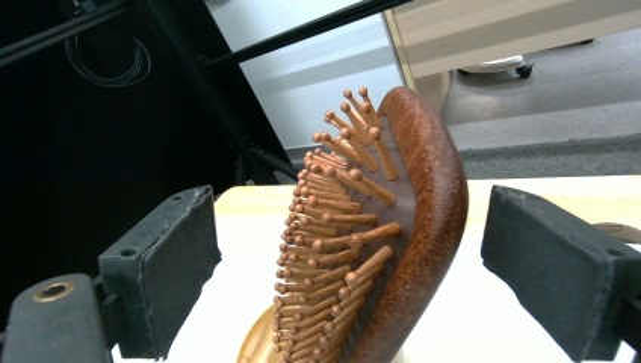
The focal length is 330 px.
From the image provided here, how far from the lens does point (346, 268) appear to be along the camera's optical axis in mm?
82

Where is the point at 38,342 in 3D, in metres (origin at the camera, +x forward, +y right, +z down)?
(0.050, -0.043, 0.025)

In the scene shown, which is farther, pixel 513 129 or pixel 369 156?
pixel 513 129

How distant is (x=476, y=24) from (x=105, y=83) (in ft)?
4.370

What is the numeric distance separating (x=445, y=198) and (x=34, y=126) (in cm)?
136.1

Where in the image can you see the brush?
[393, 250]

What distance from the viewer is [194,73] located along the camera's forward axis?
1.308 metres

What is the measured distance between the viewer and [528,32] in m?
1.066

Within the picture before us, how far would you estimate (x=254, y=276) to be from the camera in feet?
1.238

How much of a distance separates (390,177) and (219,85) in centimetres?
142.8

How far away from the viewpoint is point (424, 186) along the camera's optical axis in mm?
79

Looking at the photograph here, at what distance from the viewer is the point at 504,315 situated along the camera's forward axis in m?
0.235

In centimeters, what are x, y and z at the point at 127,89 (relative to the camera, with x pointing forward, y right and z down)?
(125.6, -73.9, -35.0)

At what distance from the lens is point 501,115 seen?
1.410 m

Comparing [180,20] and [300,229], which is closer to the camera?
[300,229]

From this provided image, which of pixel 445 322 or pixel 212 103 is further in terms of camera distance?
pixel 212 103

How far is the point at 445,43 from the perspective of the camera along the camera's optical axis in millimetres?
1184

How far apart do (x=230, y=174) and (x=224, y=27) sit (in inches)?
26.53
